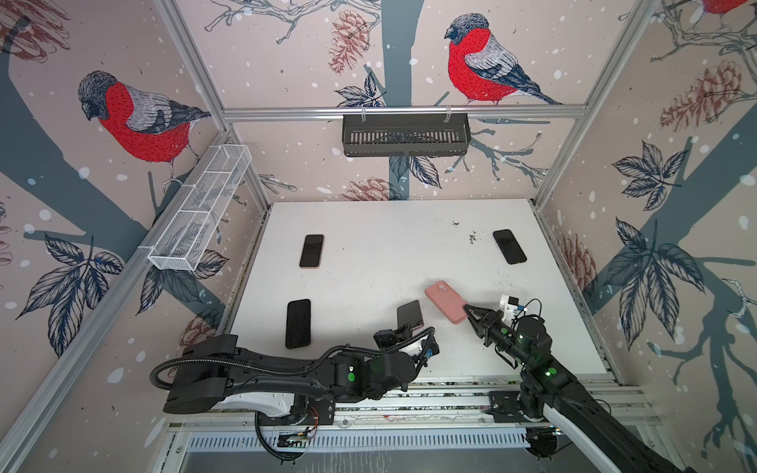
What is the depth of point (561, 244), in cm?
113.4
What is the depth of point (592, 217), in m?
0.94
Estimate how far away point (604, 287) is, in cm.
89.9
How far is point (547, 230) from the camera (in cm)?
121.6
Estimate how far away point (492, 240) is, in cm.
112.1
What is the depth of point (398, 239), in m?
1.13
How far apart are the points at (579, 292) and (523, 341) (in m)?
0.54
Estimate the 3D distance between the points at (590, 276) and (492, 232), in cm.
34.7
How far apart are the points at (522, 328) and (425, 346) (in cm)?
31.0
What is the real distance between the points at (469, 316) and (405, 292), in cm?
24.7
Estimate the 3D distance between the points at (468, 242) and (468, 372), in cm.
47.7
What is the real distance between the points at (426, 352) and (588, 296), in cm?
72.1
